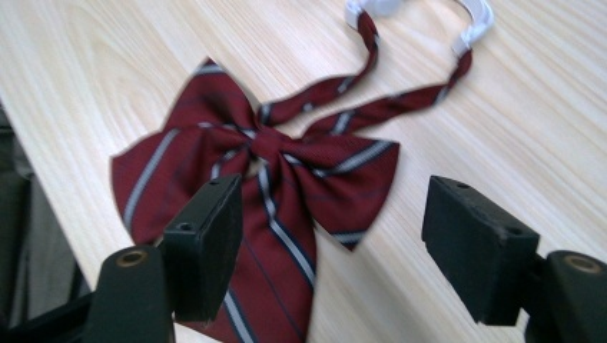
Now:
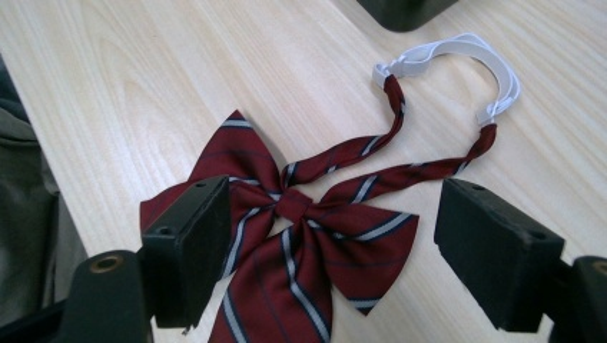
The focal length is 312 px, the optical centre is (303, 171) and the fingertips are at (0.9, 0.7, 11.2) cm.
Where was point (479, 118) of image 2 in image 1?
[455, 51]
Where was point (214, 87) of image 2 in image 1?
[185, 42]
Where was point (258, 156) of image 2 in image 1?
[232, 99]
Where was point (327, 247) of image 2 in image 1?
[306, 182]
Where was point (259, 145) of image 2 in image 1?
[233, 87]
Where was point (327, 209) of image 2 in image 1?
[304, 144]
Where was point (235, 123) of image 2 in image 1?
[208, 70]
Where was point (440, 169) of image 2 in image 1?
[418, 100]
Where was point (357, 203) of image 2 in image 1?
[336, 136]
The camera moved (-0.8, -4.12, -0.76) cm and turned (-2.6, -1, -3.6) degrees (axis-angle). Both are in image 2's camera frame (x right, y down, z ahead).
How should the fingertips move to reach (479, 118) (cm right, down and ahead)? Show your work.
Same point in image 1: (455, 51)
Lens distortion: small
Without the rotation = (455, 51) rotated by (2.6, 1, 3.6) degrees = (473, 44)
Parallax in y = 44 - 118 = -74 px
Pixels from centre = 44 - 171 = -127 px
Depth = (focal length · move down - pixels from centre · move ahead) / parallax = (312 · (-4.12) - (-127) · (-0.76)) / (-74) = (-1285.44 - 96.52) / (-74) = -1381.96 / (-74) = 18.7 cm
Right of the camera = (x - centre x) · depth / focal length = (479 - 303) · 18.7 / 312 = 10.5 cm
Down from the camera = (y - centre y) · depth / focal length = (118 - 171) · 18.7 / 312 = -3.2 cm
Offset = (right, down, depth) - fingertips = (10.5, -3.2, 18.7) - (0.9, 0.7, 11.2) = (9.6, -3.9, 7.5) cm
Between the fingers? no
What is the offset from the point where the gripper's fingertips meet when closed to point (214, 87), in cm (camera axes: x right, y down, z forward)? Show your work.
Same point in image 1: (185, 42)
Lens distortion: small
Without the rotation = (185, 42) rotated by (2.6, 1, 3.6) degrees = (198, 19)
Parallax in y = 19 - 87 = -68 px
Pixels from centre = 19 - 171 = -152 px
Depth = (focal length · move down - pixels from centre · move ahead) / parallax = (312 · (-4.12) - (-152) · (-0.76)) / (-68) = (-1285.44 - 115.52) / (-68) = -1400.96 / (-68) = 20.6 cm
Right of the camera = (x - centre x) · depth / focal length = (214 - 303) · 20.6 / 312 = -5.9 cm
Down from the camera = (y - centre y) · depth / focal length = (87 - 171) · 20.6 / 312 = -5.5 cm
Offset = (right, down, depth) - fingertips = (-5.9, -5.5, 20.6) - (0.9, 0.7, 11.2) = (-6.8, -6.2, 9.4) cm
Between the fingers? no
